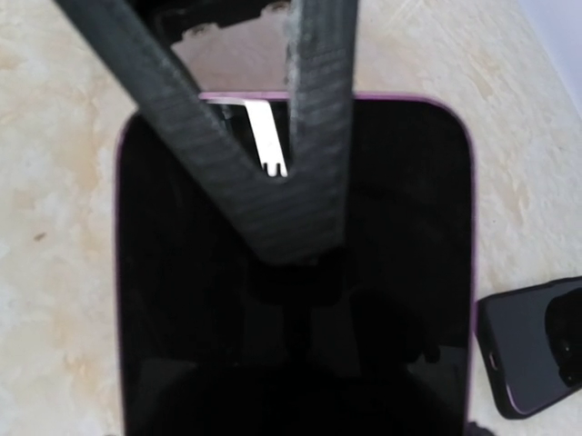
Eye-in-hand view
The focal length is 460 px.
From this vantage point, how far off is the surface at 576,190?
Estimated at 400 millimetres.

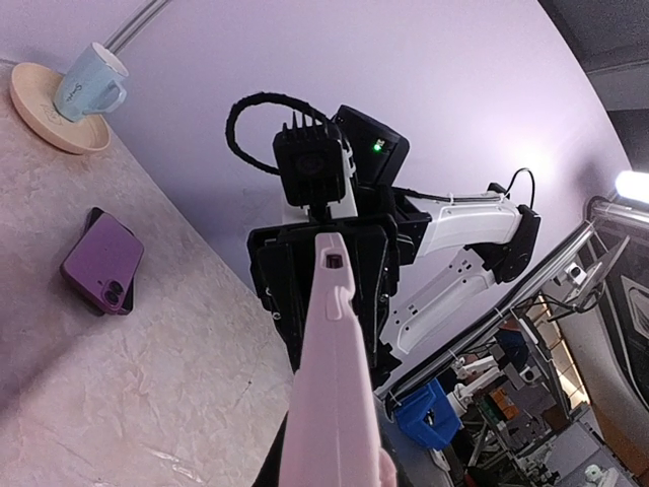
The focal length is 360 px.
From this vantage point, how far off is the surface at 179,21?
Estimated at 610 millimetres.

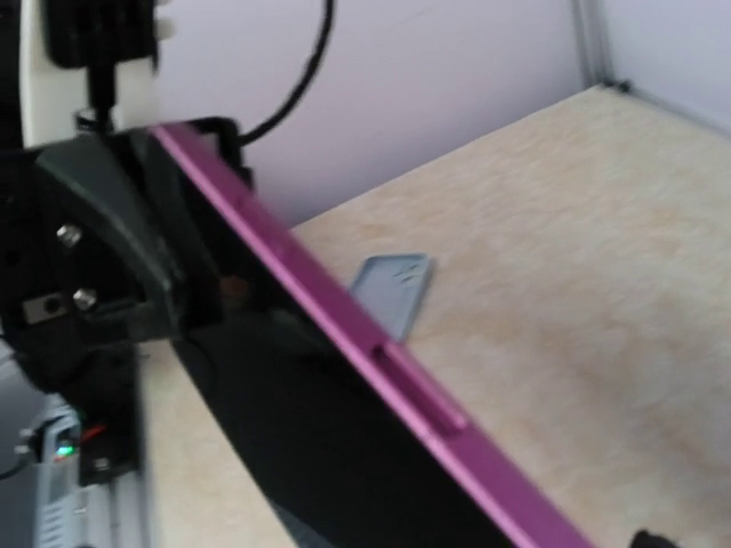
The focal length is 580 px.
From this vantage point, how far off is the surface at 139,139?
Estimated at 170 millimetres.

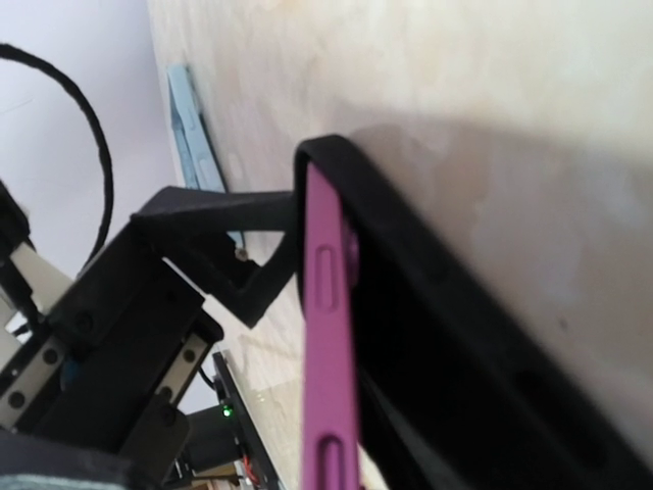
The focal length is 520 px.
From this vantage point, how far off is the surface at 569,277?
Estimated at 76 millimetres.

